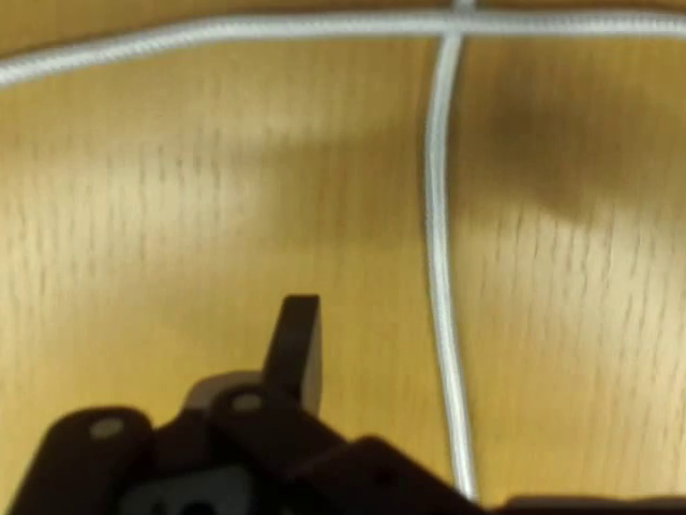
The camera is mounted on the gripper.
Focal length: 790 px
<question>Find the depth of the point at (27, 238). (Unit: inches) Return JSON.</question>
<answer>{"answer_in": 9.1}</answer>
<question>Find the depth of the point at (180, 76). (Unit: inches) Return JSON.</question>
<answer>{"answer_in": 8.5}</answer>
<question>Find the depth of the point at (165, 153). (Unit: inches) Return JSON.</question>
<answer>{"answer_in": 8.7}</answer>
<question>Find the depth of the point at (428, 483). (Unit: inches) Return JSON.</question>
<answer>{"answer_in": 3.6}</answer>
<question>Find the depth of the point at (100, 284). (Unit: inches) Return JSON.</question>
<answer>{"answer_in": 9.2}</answer>
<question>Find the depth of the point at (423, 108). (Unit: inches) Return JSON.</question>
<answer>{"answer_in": 8.5}</answer>
